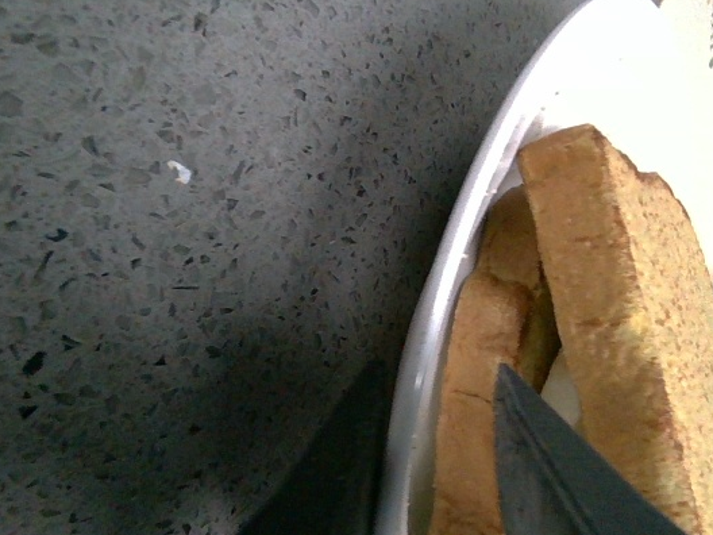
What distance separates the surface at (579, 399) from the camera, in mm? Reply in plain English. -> The surface at (579, 399) has a depth from the camera of 111 mm.
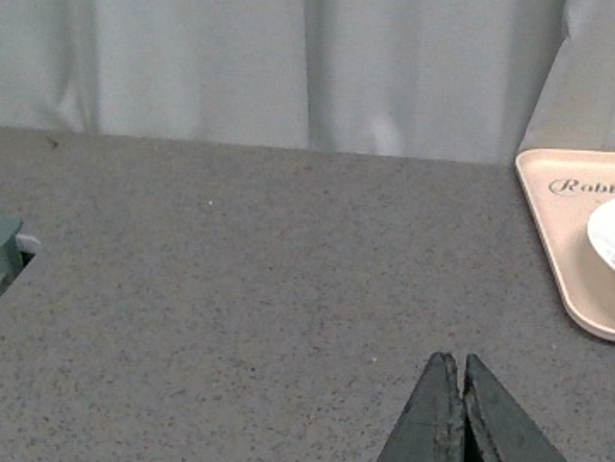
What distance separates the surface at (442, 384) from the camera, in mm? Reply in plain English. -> The surface at (442, 384) has a depth from the camera of 86 mm.
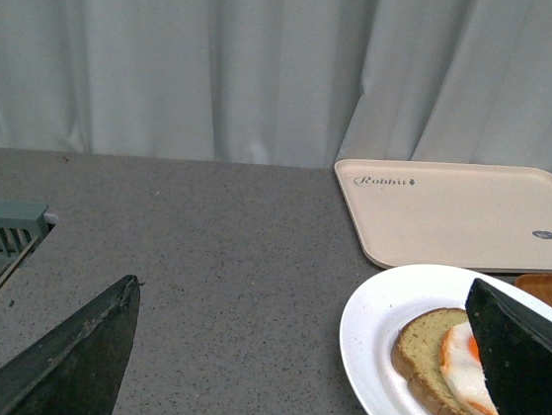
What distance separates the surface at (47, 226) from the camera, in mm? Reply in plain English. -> The surface at (47, 226) has a depth from the camera of 504 mm.
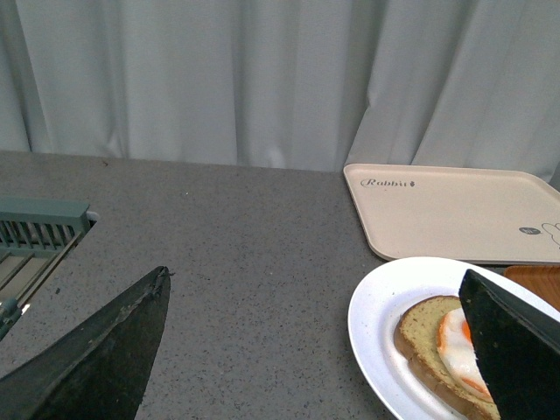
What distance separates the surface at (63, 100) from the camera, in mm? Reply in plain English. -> The surface at (63, 100) has a depth from the camera of 609 mm.
